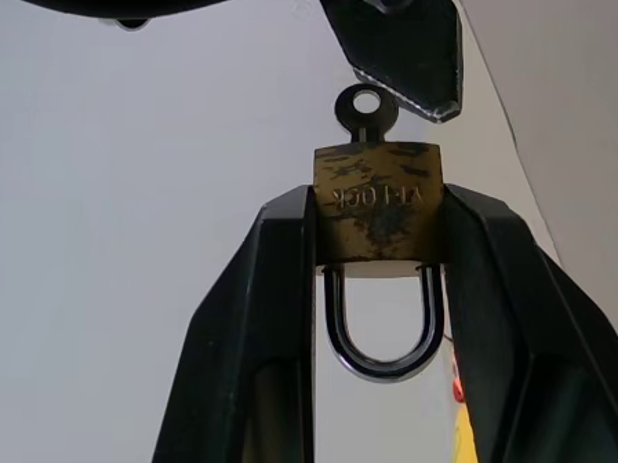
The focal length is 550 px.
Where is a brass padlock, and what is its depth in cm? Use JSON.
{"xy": [377, 188], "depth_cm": 9.2}
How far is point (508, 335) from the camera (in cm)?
6.5
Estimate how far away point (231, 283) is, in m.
0.07
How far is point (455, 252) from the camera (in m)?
0.09
